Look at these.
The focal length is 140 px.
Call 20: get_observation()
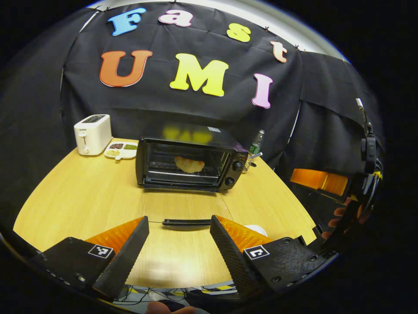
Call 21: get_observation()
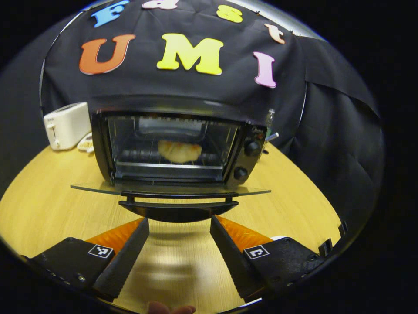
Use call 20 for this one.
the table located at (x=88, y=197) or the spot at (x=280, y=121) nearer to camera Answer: table located at (x=88, y=197)
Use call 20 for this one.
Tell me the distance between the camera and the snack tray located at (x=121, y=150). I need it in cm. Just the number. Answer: 51.0
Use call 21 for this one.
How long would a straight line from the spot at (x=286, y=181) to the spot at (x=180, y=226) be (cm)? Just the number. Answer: 34.9
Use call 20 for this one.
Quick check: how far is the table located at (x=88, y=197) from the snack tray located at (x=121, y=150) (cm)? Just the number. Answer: 29.5
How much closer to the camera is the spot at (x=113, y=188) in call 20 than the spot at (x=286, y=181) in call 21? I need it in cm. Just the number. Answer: 5.1
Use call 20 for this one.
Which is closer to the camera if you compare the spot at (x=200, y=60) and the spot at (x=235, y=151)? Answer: spot at (x=235, y=151)
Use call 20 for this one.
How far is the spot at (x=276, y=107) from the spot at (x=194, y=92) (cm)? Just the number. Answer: 58.0
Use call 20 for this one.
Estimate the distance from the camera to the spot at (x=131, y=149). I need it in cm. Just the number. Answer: 55.2
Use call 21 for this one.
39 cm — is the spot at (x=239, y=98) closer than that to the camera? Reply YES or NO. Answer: NO
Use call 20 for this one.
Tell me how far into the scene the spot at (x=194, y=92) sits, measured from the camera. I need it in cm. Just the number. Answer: 71.1
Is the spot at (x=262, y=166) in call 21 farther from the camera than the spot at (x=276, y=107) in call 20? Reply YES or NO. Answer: NO
